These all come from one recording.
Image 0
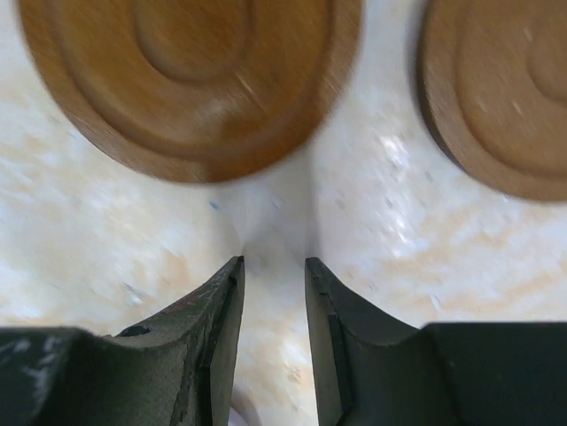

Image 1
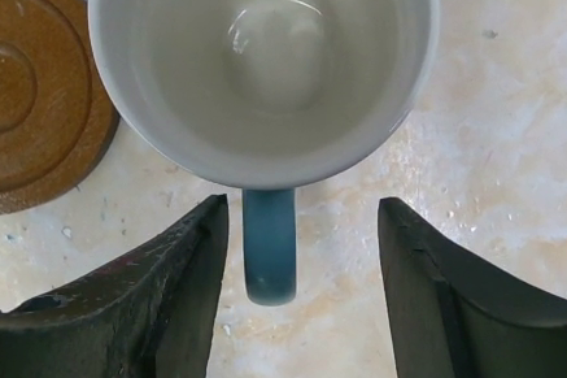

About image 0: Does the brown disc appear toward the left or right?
left
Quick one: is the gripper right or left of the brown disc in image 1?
right
